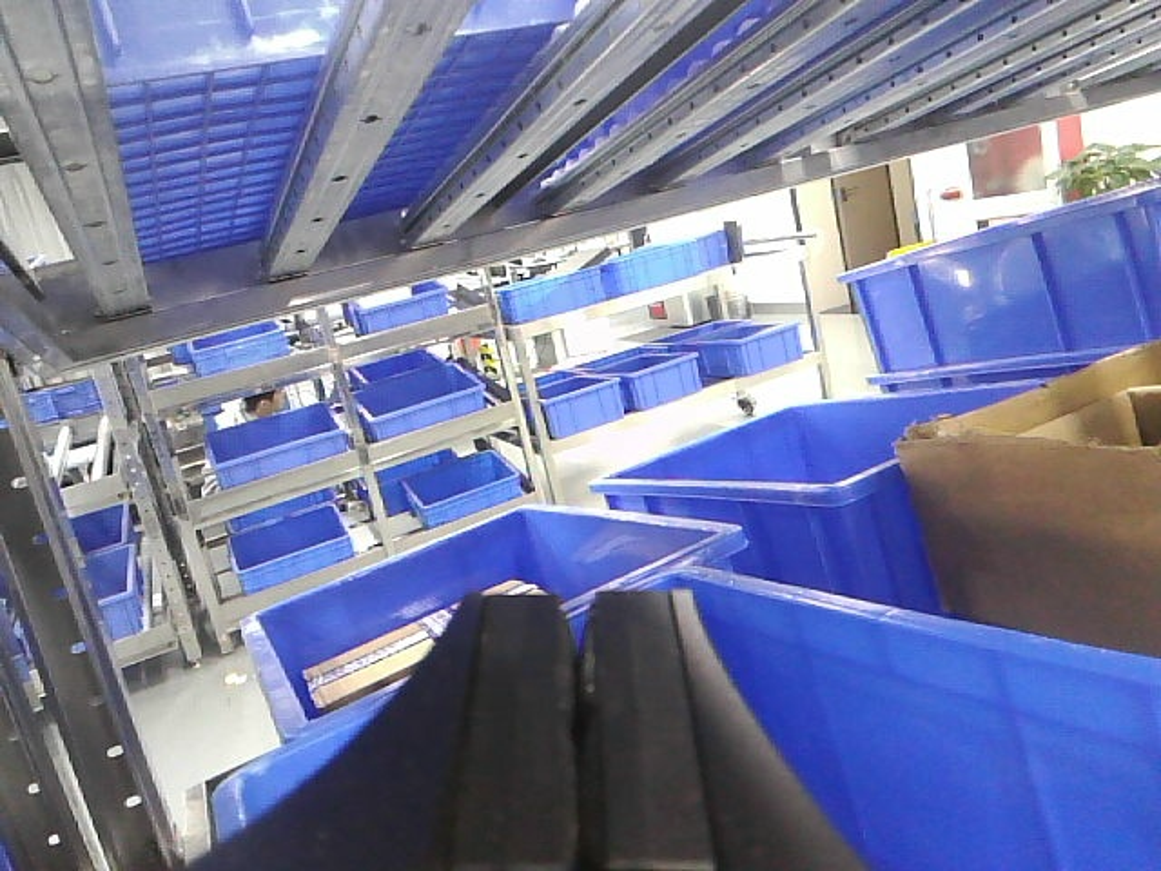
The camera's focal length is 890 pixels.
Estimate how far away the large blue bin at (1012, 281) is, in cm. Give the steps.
Actual size ≈ 15.5 cm
Endpoints: (997, 227), (1032, 353)
Size in the image = √((1032 - 997)² + (353 - 227)²) = 131 px
Depth = focal length × actual size / size in the image = 890 × 15.5 / 131 = 105.3 cm
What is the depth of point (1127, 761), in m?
0.325
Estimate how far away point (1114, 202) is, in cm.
93.3
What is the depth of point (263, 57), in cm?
47.1
